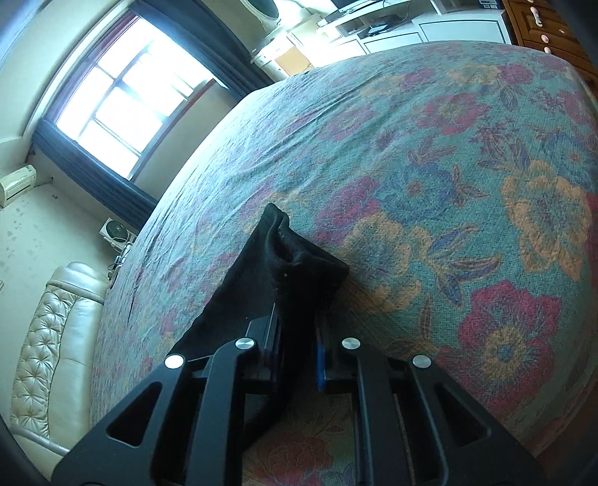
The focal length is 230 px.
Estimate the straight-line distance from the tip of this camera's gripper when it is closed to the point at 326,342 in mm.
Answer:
51

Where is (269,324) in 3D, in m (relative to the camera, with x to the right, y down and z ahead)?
(-0.012, 0.034, 0.091)

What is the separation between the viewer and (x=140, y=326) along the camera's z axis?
32.5 cm

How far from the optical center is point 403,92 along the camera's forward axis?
234 millimetres

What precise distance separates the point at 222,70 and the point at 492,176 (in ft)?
10.37

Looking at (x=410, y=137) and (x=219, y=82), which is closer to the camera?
(x=410, y=137)

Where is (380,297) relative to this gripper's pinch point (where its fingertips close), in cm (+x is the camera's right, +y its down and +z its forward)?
(5.1, 0.0, 0.9)

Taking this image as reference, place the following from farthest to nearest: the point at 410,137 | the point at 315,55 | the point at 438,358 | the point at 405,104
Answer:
the point at 315,55 > the point at 405,104 > the point at 410,137 > the point at 438,358

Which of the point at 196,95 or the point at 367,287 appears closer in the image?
the point at 367,287

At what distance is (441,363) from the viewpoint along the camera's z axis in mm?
92

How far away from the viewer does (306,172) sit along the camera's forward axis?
0.885ft

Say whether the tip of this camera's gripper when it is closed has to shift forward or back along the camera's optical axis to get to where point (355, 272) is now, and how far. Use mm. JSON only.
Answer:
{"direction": "forward", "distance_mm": 31}

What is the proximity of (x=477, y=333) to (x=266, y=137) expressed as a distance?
0.48 m

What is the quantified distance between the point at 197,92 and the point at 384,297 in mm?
3310

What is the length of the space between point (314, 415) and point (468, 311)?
0.373 feet

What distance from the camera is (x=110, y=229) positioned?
2077 millimetres

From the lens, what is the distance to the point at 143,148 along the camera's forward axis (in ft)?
8.01

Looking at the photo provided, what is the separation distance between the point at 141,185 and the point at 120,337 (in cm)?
285.6

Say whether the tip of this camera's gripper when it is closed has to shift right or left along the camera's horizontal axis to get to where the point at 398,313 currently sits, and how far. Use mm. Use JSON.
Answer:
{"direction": "right", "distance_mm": 59}

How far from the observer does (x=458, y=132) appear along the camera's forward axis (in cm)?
15.0

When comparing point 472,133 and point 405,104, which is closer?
point 472,133

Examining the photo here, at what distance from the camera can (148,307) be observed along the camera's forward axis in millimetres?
359

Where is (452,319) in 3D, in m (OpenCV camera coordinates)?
(0.084, 0.043, 0.101)

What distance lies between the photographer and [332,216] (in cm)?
20.3

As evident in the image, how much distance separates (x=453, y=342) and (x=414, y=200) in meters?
0.10

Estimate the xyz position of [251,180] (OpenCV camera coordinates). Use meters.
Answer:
(-0.079, -0.101, 0.366)

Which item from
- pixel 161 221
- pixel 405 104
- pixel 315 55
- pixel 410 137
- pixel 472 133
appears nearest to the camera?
pixel 472 133
